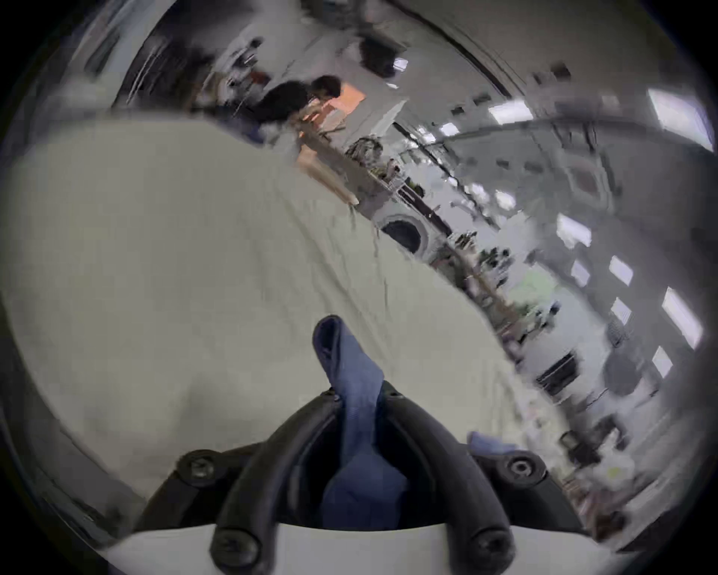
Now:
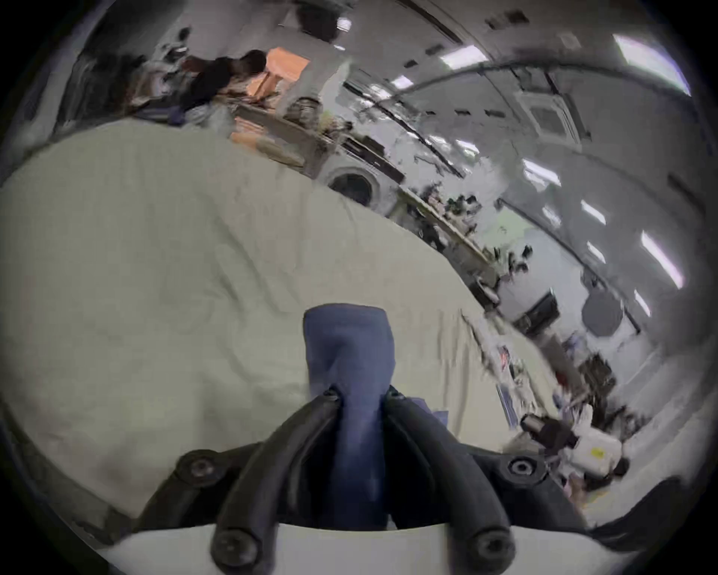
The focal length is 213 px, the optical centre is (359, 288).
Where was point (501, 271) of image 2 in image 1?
[527, 327]
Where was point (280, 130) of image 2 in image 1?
[341, 166]
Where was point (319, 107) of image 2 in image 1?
[379, 150]
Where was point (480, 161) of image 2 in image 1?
[515, 215]
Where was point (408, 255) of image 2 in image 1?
[455, 310]
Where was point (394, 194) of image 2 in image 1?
[438, 243]
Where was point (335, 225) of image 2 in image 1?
[403, 278]
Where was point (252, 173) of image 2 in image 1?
[332, 214]
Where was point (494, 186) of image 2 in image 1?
[527, 241]
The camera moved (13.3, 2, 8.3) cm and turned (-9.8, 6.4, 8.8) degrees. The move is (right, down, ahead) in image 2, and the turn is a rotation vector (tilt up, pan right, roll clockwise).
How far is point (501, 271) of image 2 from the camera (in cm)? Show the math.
Same point in image 1: (527, 327)
Lens distortion: too large to triangulate
Depth by eye: about 367.8 cm
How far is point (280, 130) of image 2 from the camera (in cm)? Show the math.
Same point in image 1: (341, 166)
Lens distortion: too large to triangulate
Depth by eye: about 119.5 cm
